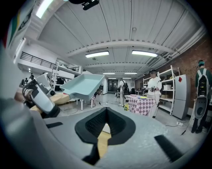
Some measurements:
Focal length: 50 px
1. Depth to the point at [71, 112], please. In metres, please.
1.562 m from the camera.
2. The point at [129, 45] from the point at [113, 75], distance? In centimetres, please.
About 427.9 cm, straight-line.
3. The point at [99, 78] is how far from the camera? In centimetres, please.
Close to 31.8 cm.
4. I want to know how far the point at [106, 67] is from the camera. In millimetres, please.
Somewhere near 4519 mm.
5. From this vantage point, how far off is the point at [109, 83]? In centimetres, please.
It's about 617.4 cm away.
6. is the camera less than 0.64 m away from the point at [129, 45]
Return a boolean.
False
